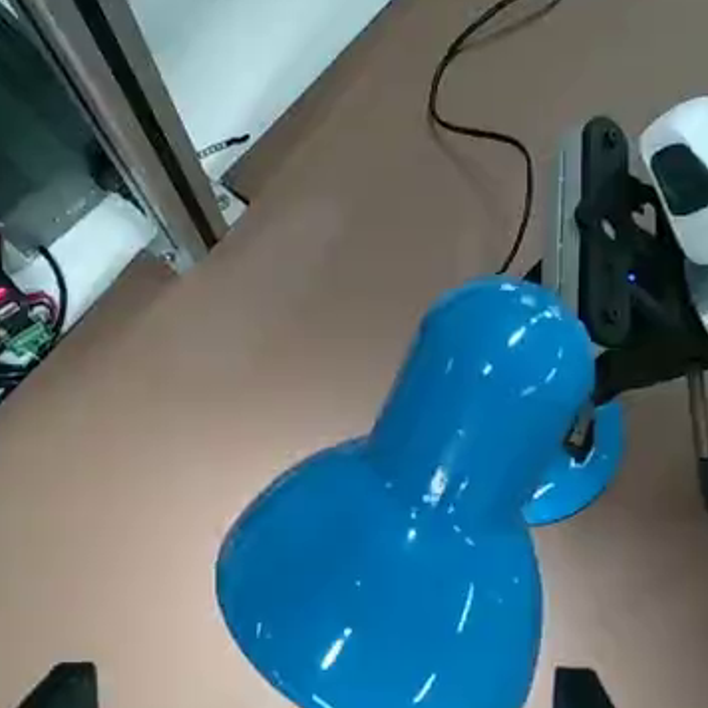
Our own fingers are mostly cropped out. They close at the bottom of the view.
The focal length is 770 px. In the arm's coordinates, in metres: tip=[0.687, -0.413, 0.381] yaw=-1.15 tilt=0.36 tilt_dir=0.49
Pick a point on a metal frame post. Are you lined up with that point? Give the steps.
Metal frame post: at (108, 98)
Spot straight below the gripper: (352, 657)
Offset right in the image ~ -0.134 m
Offset up in the image ~ 0.267 m
Image right, in the arm's axes = (cos(yaw), sin(yaw)) = (cos(-1.15), sin(-1.15)) = (0.408, -0.913)
Image up, in the arm's axes = (-sin(yaw), cos(yaw)) = (0.913, 0.408)
Move = offset right * image right + offset up * image up = -0.134 * (0.408, -0.913) + 0.267 * (0.913, 0.408) = (0.189, 0.231) m
Goal = tip + move = (0.687, -0.413) + (0.189, 0.231) = (0.876, -0.182) m
Length of the move = sqrt(0.189**2 + 0.231**2) = 0.298 m
Lined up (within 0.02 m)? 0.298 >= 0.02, so no
